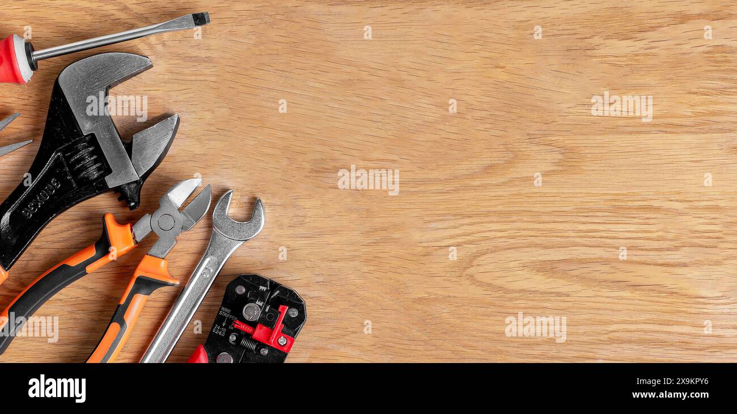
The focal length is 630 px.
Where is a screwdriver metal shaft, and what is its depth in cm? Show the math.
Location: (125, 36)
Endpoints: (33, 56), (208, 17)
Span in pixels = √((208 - 33)² + (56 - 17)²) = 179 px
True span ≈ 11.4 cm
Depth = focal length · true span / span in pixels = 630 · 11.4 / 179 = 40.1 cm
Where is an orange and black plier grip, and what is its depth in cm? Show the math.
Location: (132, 306)
Endpoints: (97, 362), (162, 259)
Span in pixels = √((162 - 97)² + (362 - 259)²) = 122 px
True span ≈ 7.7 cm
Depth = focal length · true span / span in pixels = 630 · 7.7 / 122 = 39.8 cm
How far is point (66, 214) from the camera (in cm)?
41.3
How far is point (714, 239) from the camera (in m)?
0.435
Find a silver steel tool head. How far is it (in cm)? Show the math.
Location: (100, 122)
Endpoints: (85, 59), (147, 175)
Span in pixels = √((147 - 85)² + (175 - 59)²) = 132 px
True span ≈ 8.3 cm
Depth = focal length · true span / span in pixels = 630 · 8.3 / 132 = 39.6 cm
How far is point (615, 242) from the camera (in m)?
0.433
